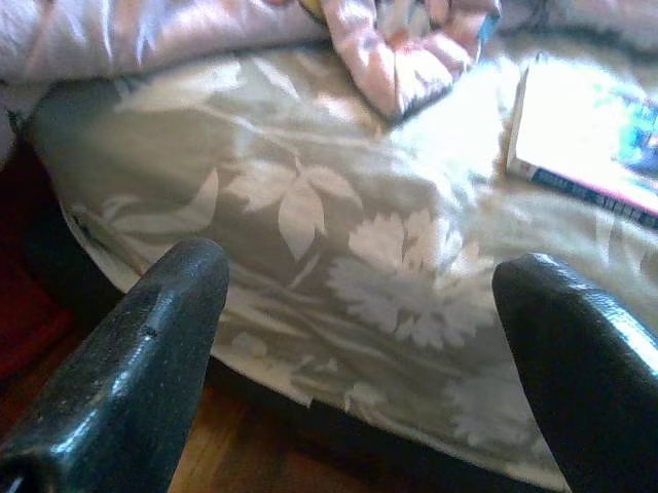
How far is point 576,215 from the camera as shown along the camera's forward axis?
27.0 cm

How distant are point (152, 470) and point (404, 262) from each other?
212 mm

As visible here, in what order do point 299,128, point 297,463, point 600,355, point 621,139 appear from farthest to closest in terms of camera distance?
1. point 297,463
2. point 621,139
3. point 299,128
4. point 600,355

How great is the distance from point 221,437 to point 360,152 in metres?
0.451

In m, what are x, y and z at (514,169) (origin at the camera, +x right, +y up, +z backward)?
(0.123, 0.053, -0.283)

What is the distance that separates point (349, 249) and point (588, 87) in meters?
0.263

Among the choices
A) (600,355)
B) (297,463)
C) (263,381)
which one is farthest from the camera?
(297,463)

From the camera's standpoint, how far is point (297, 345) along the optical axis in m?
0.362

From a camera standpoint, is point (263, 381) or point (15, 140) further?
point (263, 381)

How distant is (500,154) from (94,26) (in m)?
0.268

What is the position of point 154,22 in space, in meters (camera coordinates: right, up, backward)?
(-0.108, 0.138, -0.254)

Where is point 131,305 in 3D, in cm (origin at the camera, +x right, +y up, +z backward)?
(-3.3, -1.0, -6.9)

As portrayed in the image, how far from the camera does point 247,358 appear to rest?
38.8cm

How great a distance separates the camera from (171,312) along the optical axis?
6.8cm

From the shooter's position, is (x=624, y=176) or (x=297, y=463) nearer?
(x=624, y=176)

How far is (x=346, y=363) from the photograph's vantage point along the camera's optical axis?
35.8 cm

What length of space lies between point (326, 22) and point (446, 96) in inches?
4.13

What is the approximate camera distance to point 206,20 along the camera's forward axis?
0.269 metres

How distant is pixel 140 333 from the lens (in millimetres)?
63

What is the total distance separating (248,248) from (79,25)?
6.27 inches

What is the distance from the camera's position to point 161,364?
0.064m

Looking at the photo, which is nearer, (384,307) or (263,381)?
(384,307)

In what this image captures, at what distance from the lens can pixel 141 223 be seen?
12.11 inches
